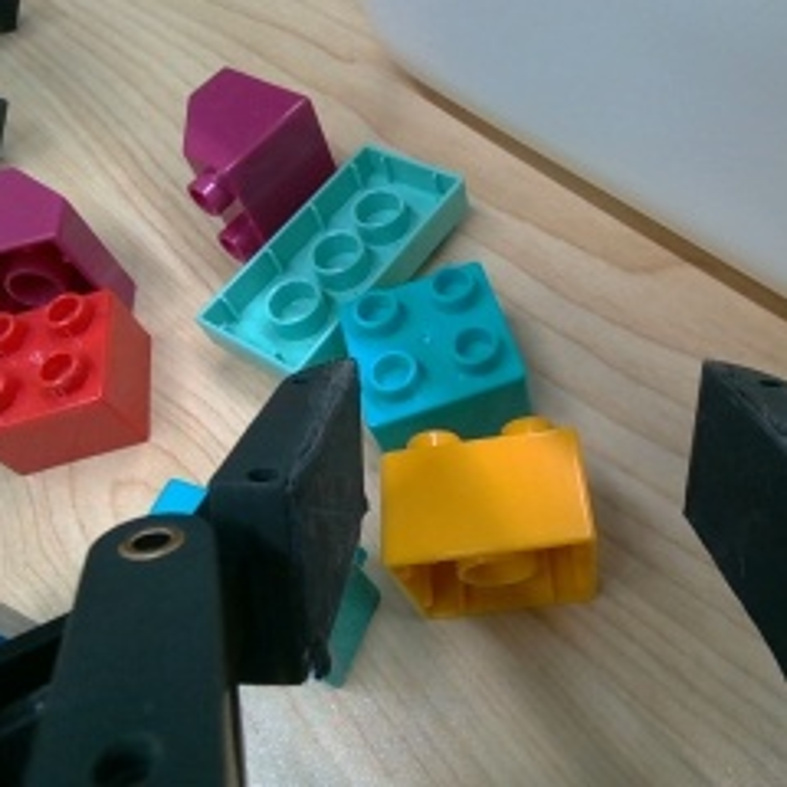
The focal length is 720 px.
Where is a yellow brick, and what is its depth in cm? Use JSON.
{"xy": [486, 519], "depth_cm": 10.6}
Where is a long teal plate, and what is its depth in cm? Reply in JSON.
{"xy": [336, 280], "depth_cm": 16.3}
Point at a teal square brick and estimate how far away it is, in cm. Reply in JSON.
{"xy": [434, 372], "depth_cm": 13.6}
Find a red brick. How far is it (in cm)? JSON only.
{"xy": [57, 378], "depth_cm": 15.2}
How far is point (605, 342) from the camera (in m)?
0.156
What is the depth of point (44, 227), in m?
0.158
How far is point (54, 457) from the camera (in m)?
0.159
